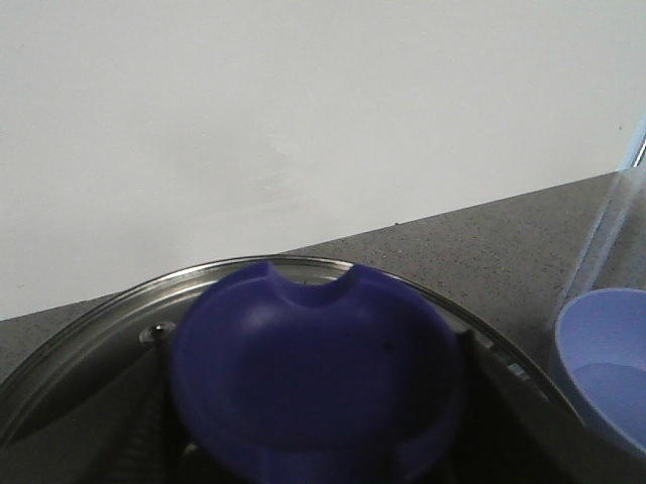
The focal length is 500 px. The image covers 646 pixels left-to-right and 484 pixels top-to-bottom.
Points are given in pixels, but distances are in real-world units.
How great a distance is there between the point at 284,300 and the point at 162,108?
252 mm

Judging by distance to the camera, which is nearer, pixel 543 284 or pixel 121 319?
pixel 121 319

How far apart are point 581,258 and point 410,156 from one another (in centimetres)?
20.2

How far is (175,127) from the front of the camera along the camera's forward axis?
0.343 metres

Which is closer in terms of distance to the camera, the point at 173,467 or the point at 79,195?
the point at 173,467

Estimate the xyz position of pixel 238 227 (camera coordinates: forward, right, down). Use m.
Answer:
(0.417, -0.071, 0.004)

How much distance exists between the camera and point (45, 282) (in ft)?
1.176

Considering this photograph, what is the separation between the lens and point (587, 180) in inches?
25.22

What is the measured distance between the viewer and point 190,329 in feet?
0.341

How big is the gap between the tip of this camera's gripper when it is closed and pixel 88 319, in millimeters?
91

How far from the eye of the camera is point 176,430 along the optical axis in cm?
10.0

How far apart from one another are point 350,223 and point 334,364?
0.373 meters

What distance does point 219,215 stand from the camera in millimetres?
401

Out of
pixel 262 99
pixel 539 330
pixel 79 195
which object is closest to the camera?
pixel 79 195

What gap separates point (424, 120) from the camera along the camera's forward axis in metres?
0.454

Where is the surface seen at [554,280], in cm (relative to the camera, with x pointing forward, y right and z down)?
(46.3, 21.3, 5.4)

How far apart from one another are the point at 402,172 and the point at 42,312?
1.056ft

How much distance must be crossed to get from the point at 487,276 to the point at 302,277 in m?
0.312

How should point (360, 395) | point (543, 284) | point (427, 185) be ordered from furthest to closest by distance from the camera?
point (427, 185)
point (543, 284)
point (360, 395)

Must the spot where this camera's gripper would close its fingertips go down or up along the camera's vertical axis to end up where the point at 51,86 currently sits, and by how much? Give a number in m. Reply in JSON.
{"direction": "up", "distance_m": 0.113}

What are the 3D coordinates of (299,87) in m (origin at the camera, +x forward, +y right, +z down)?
(0.374, -0.018, -0.101)

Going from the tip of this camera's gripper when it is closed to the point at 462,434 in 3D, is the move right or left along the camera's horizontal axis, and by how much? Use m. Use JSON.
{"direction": "right", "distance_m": 0.031}

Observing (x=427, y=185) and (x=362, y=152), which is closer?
(x=362, y=152)

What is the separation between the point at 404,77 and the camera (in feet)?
1.368

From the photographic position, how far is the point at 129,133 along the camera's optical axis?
0.330 metres

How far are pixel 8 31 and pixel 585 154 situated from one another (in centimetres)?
60.1

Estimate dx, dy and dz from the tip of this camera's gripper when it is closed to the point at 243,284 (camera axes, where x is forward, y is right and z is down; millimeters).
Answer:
(1, -18, -18)
